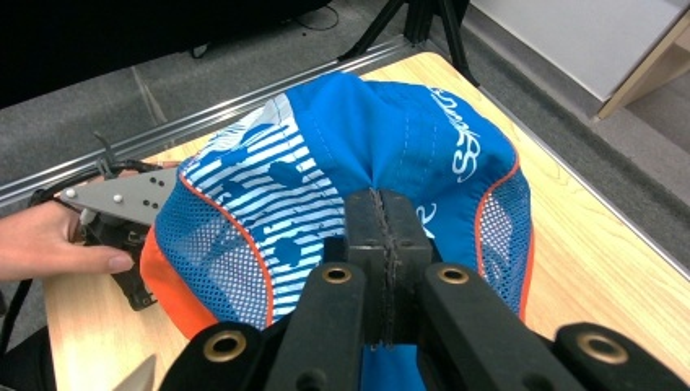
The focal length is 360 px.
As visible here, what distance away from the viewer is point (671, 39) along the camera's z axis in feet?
3.43

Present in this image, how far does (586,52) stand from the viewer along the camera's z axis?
49.01 inches

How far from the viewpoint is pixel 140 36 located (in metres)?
1.19

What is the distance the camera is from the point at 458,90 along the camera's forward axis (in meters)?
0.53

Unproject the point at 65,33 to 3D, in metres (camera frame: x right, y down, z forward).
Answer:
(-0.841, -0.488, 1.061)

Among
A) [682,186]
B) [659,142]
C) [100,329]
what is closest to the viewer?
[100,329]

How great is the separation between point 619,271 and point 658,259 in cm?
5.1

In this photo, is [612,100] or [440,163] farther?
[612,100]

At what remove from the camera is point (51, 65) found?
1.11 metres

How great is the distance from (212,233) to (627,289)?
43.4 cm

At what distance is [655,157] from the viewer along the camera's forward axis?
48.74 inches

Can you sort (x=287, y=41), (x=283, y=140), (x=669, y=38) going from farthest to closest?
(x=287, y=41), (x=669, y=38), (x=283, y=140)

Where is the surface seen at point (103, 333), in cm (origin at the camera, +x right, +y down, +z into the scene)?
(-23.5, 13.5, 34.2)

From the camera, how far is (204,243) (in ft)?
0.44

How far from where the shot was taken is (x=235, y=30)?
136.1cm

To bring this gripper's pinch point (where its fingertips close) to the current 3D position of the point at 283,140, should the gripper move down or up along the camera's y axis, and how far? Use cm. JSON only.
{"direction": "up", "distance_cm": 2.5}

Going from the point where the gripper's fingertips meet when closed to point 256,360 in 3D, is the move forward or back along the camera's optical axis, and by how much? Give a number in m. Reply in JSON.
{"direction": "back", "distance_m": 0.059}

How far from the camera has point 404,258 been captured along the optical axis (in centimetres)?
7.9

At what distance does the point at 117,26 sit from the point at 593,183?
1.64 m

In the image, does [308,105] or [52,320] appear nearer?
[308,105]

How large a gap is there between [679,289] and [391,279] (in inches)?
18.14

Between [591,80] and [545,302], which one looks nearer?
[545,302]

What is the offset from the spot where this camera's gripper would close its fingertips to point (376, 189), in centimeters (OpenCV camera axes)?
(0.2, -0.8, 0.8)

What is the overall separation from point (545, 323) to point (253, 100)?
124.7cm

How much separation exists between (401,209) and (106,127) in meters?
1.49

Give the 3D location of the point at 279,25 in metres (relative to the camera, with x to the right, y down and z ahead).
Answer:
(-0.302, -0.784, 1.628)

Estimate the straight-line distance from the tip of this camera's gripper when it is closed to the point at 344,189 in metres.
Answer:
0.01
